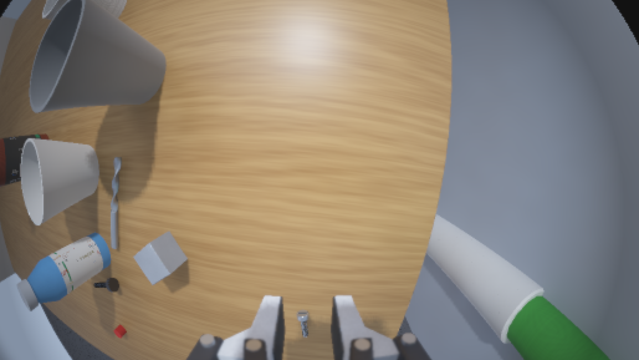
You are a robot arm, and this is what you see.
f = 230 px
Q: lateral delta fingertips to the cube
Give it in millimeters. Count right as positive.
A: -124
Q: Relative to the claw's center line in the wrist camera, how far up or down is the cup at column 67, row 178? Give it in millimeters. Count down as positive.
A: -61
Q: Should the TCP slide left or right to align with the cup at column 113, row 74?
A: left
Q: How would the gripper need to translate, in its own coordinates, for its tips to touch the bolt at column 303, row 318? Give it in millimeters. Use signs: + is right and down and forward.
A: [-4, 78, 81]
Q: What lateral offset separates the bolt at column 111, row 284 from the gripper's fingertips? Give it in millimeters. Positive means right.
A: -247
Q: Do I correct left or right to get aligned with pixel column 413, row 45?
A: right
